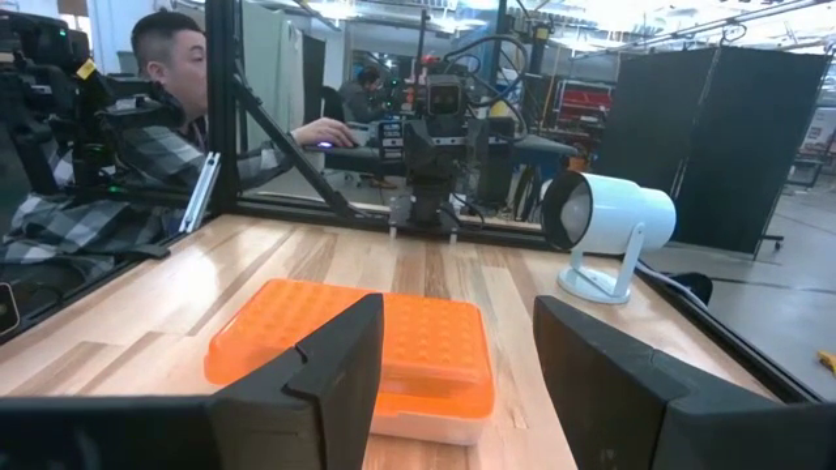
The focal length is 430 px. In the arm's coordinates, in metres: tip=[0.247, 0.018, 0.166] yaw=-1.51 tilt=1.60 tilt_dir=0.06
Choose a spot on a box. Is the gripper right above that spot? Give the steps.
Box: at (425, 342)
Where the gripper would land: below the picture
Offset right in the picture ≈ 0.015 m
Offset up in the picture ≈ 0.185 m
Picture right, in the arm's axes = (cos(yaw), sin(yaw)) = (cos(-1.51), sin(-1.51)) = (0.061, -0.998)
Picture up, in the arm's axes = (-sin(yaw), cos(yaw)) = (0.998, 0.061)
Move = offset right · picture right + offset up · picture up = 0.015 · (0.061, -0.998) + 0.185 · (0.998, 0.061) = (0.186, -0.004) m
New position = tip + move = (0.247, 0.018) + (0.186, -0.004) = (0.433, 0.014) m
Distance to move = √(0.186² + (-0.004)²) = 0.186 m
Lined up (within 0.02 m)? 0.186 ≥ 0.02, so no
